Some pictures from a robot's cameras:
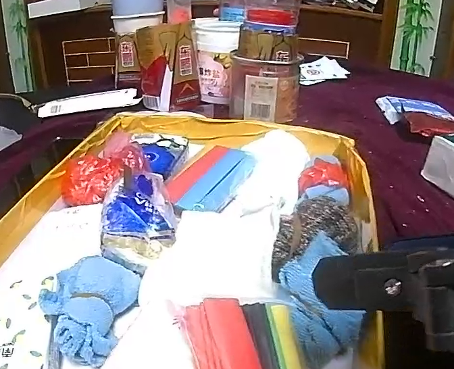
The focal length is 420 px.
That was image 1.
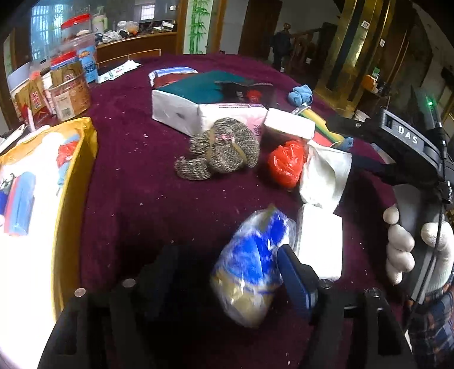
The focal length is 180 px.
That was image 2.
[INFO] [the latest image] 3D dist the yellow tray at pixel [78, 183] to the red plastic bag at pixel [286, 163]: 20.1 cm.
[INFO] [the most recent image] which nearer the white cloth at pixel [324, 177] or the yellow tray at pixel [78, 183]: The yellow tray.
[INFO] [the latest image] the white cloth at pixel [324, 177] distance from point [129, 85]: 43.1 cm.
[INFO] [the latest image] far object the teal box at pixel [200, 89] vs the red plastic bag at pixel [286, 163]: The teal box.
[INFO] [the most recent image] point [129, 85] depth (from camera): 33.6 cm.
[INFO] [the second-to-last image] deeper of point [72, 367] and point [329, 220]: Point [329, 220].
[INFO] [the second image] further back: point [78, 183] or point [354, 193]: Point [354, 193].
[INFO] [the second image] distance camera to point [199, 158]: 16.3 cm.
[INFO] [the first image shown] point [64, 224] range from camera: 27.8 cm.
